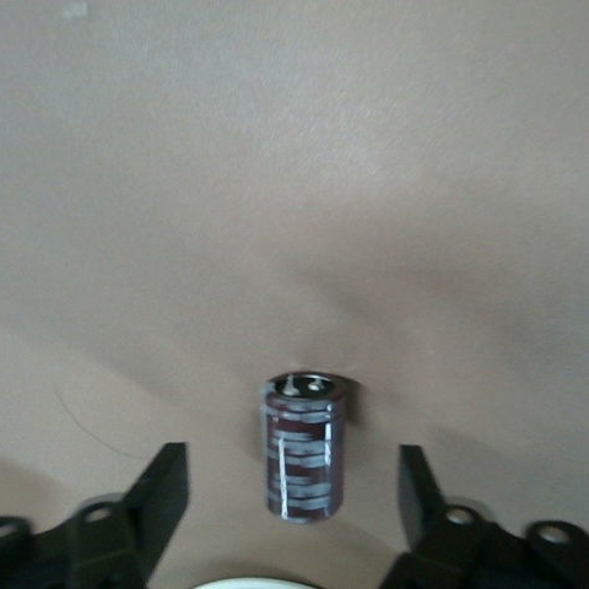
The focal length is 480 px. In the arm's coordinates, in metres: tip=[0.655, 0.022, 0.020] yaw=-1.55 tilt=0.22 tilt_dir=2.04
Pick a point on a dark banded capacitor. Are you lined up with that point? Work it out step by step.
Dark banded capacitor: at (302, 401)
Going straight down, the gripper lands at: (291, 479)
Gap right in the picture: about 0.004 m
Gap up in the picture: about 0.028 m
Picture right, in the arm's axes = (cos(yaw), sin(yaw)) = (cos(-1.55), sin(-1.55)) = (0.021, -1.000)
Picture up, in the arm's axes = (-sin(yaw), cos(yaw)) = (1.000, 0.021)
Move = gap right * picture right + gap up * picture up = 0.004 * (0.021, -1.000) + 0.028 * (1.000, 0.021) = (0.028, -0.003) m
Goal = tip + move = (0.655, 0.022) + (0.028, -0.003) = (0.683, 0.019) m
Length of the move = sqrt(0.028^2 + (-0.003)^2) = 0.028 m
Lined up (within 0.02 m)? 0.028 >= 0.02, so no
